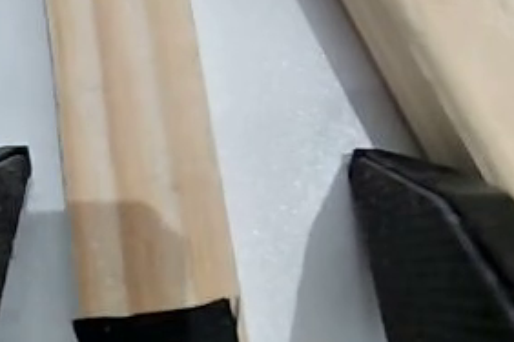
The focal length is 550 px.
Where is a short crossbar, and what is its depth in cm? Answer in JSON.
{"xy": [130, 64], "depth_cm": 9.6}
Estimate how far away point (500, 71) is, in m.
0.086
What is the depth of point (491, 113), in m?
0.085
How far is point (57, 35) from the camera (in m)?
0.099
